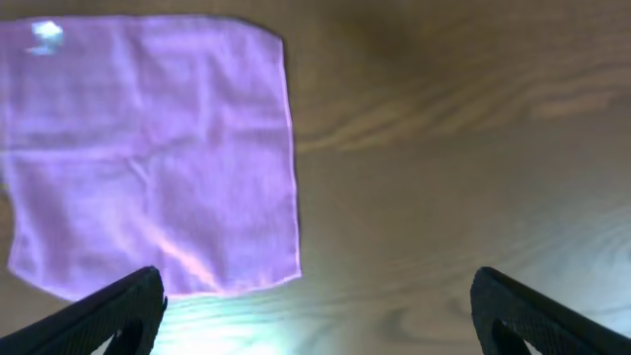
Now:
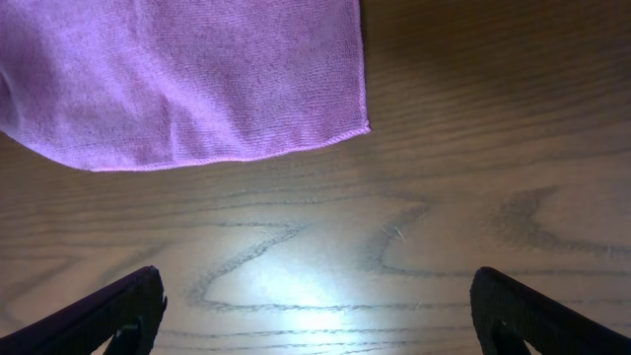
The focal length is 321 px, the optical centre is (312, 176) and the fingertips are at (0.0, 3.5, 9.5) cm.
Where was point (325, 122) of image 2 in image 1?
[274, 272]
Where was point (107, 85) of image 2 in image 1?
[116, 240]
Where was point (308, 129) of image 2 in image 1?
[264, 277]
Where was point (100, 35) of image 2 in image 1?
[116, 208]
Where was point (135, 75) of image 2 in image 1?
[140, 234]
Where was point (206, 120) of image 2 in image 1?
[192, 268]
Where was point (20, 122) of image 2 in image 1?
[37, 269]
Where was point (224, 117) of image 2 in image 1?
[206, 267]
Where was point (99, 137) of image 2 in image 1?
[106, 280]
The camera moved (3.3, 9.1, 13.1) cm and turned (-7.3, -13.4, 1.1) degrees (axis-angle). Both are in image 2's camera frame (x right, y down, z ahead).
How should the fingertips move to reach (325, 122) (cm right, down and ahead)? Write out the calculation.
Same point in image 1: (274, 272)
Lens distortion: small
Without the rotation = (274, 272) rotated by (7.3, 13.4, -1.1) degrees = (351, 229)
Disparity in y = 229 − 122 = 107 px
Pixels from centre = 229 − 176 = 53 px
Depth = (focal length × move down − pixels from centre × move ahead) / disparity = (321 × 9.1 − 53 × 13.1) / 107 = (2921.1 − 694.3) / 107 = 2226.8 / 107 = 20.8 cm
Right of the camera = (x − centre x) × depth / focal length = (325 − 312) × 20.8 / 321 = 0.8 cm
Down from the camera = (y − centre y) × depth / focal length = (122 − 176) × 20.8 / 321 = -3.5 cm
Offset = (right, down, depth) − fingertips = (0.8, -3.5, 20.8) − (0.0, 3.5, 9.5) = (0.8, -7.0, 11.3) cm
Between the fingers? no
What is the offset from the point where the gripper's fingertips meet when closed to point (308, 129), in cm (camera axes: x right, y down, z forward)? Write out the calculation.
Same point in image 1: (264, 277)
Lens distortion: small
Without the rotation = (264, 277) rotated by (7.3, 13.4, -1.1) degrees = (341, 233)
Disparity in y = 233 − 129 = 104 px
Pixels from centre = 233 − 176 = 57 px
Depth = (focal length × move down − pixels from centre × move ahead) / disparity = (321 × 9.1 − 57 × 13.1) / 104 = (2921.1 − 746.7) / 104 = 2174.4 / 104 = 20.9 cm
Right of the camera = (x − centre x) × depth / focal length = (308 − 312) × 20.9 / 321 = -0.3 cm
Down from the camera = (y − centre y) × depth / focal length = (129 − 176) × 20.9 / 321 = -3.1 cm
Offset = (right, down, depth) − fingertips = (-0.3, -3.1, 20.9) − (0.0, 3.5, 9.5) = (-0.3, -6.6, 11.4) cm
Between the fingers? no
